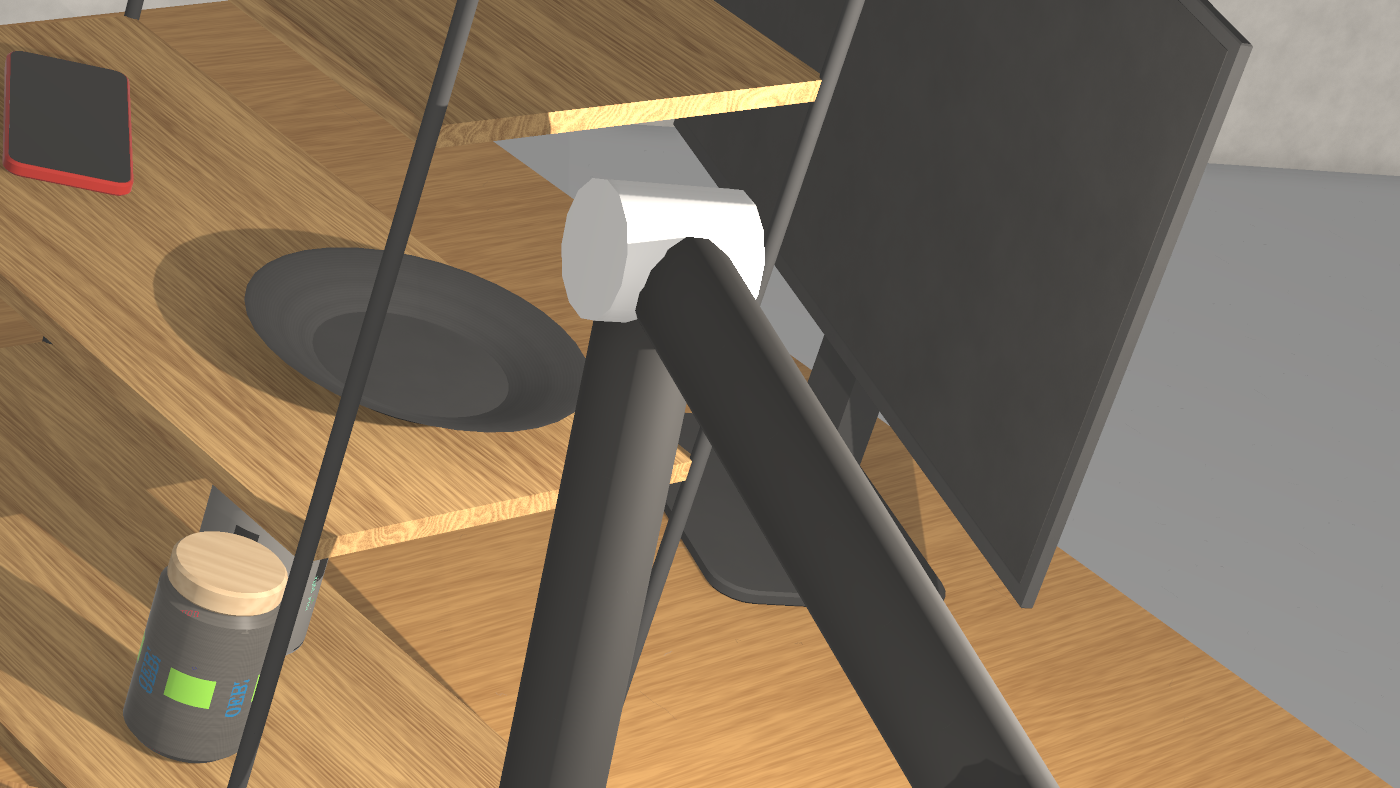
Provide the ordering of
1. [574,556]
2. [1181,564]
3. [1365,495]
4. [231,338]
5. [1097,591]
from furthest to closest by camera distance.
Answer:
[1365,495] > [1181,564] > [1097,591] > [231,338] > [574,556]

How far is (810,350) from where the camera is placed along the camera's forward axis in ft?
16.338

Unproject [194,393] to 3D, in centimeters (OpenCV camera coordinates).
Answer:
(-25.7, 0.0, 203.7)

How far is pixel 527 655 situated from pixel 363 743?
1.170 feet

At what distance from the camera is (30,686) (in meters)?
2.180

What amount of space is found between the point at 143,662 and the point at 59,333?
19.8cm

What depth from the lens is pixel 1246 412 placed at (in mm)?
5202

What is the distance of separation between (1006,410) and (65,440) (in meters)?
0.566

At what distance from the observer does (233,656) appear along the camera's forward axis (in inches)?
83.67

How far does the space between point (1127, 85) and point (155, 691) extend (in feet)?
2.106

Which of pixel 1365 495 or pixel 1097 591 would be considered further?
pixel 1365 495

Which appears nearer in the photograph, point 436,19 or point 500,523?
point 436,19

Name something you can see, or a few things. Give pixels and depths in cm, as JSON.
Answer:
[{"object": "monitor", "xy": [972, 244], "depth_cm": 241.5}, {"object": "plate", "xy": [427, 341], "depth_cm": 215.3}]

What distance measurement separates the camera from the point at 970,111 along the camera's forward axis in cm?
242.9

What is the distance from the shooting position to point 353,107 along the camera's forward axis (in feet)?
9.811

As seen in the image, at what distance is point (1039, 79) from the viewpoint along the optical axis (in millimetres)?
2358

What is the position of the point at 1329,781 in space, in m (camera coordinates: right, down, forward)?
(0.398, 0.245, 2.537)

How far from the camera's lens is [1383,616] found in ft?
15.774
